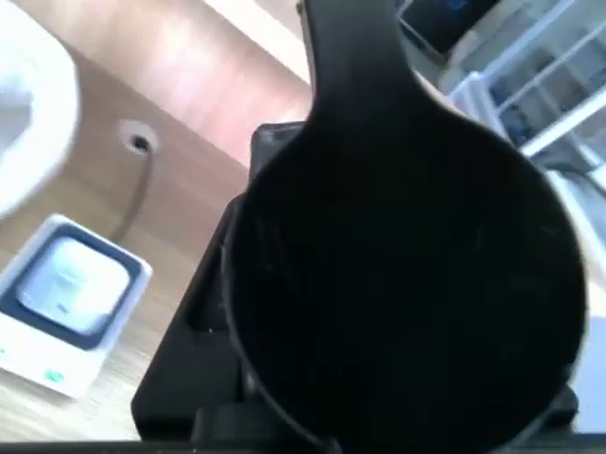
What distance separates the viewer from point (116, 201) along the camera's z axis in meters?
0.48

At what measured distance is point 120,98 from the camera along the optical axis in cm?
56.8

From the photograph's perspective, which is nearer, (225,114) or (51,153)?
(51,153)

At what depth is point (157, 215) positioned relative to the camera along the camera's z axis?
0.51 m

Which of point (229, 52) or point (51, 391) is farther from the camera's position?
point (229, 52)

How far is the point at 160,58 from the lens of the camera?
21.35 inches

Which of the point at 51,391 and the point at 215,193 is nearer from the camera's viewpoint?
the point at 51,391

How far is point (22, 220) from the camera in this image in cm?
39.8

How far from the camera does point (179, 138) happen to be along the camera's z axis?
0.60 m

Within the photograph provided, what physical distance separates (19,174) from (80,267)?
9.7 cm

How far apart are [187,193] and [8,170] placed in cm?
24.3

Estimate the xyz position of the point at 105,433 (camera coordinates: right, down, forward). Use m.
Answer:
(-0.170, 0.178, 0.345)

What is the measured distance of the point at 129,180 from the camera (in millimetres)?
510

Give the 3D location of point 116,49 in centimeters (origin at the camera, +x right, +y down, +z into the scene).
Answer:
(-25.4, -24.2, 54.7)

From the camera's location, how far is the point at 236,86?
54.8 centimetres

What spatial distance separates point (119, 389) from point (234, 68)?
1.313 ft

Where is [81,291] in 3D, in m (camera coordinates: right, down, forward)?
(-0.201, 0.059, 0.362)

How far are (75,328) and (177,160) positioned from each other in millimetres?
297

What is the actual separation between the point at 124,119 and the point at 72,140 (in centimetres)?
9.1

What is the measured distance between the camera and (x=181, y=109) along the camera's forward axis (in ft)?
1.92

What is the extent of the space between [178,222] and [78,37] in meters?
0.29
